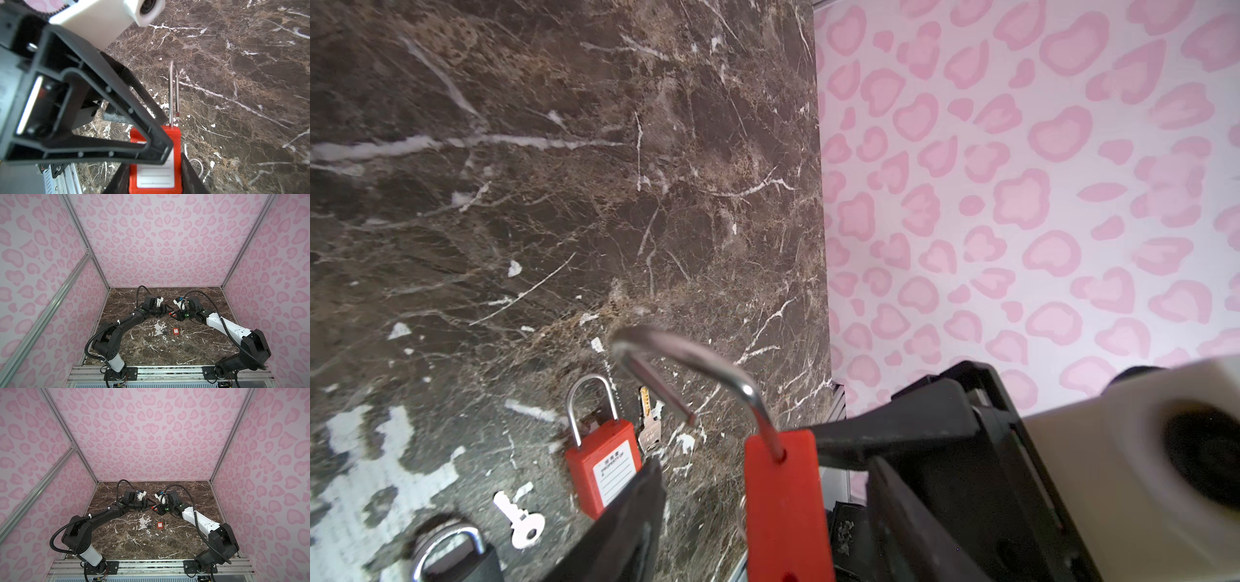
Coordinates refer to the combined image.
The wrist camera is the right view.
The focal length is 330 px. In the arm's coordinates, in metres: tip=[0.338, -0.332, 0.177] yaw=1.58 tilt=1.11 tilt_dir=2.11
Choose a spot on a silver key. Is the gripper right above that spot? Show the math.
Silver key: at (649, 428)
Where the gripper would land: (759, 479)
Gap right in the picture ~ 0.107 m, ignoring height (the point only appears left of the landing spot because of the viewpoint)
Gap up in the picture ~ -0.052 m, ignoring height (the point only appears above the landing spot because of the viewpoint)
Picture right, in the arm's axes = (cos(yaw), sin(yaw)) = (cos(1.58), sin(1.58)) = (-0.009, 1.000)
Picture up, in the arm's axes = (-sin(yaw), cos(yaw)) = (-1.000, -0.009)
Move = gap right * picture right + gap up * picture up = 0.107 * (-0.009, 1.000) + (-0.052) * (-1.000, -0.009) = (0.051, 0.107) m
Target = tip + move = (0.338, -0.332) + (0.051, 0.107) = (0.389, -0.225) m
Distance to move = sqrt(0.051**2 + 0.107**2) = 0.119 m
Lined up (within 0.02 m)? 0.119 >= 0.02, so no
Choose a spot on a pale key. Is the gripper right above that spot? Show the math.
Pale key: at (521, 520)
Where the gripper would land: (759, 479)
Gap right in the picture ~ 0.014 m, ignoring height (the point only appears left of the landing spot because of the viewpoint)
Gap up in the picture ~ -0.071 m
Picture right, in the arm's axes = (cos(yaw), sin(yaw)) = (cos(1.58), sin(1.58)) = (-0.009, 1.000)
Picture up, in the arm's axes = (-sin(yaw), cos(yaw)) = (-1.000, -0.009)
Move = gap right * picture right + gap up * picture up = 0.014 * (-0.009, 1.000) + (-0.071) * (-1.000, -0.009) = (0.071, 0.015) m
Target = tip + move = (0.338, -0.332) + (0.071, 0.015) = (0.409, -0.317) m
Distance to move = sqrt(0.071**2 + 0.015**2) = 0.073 m
Lined up (within 0.02 m)? 0.073 >= 0.02, so no
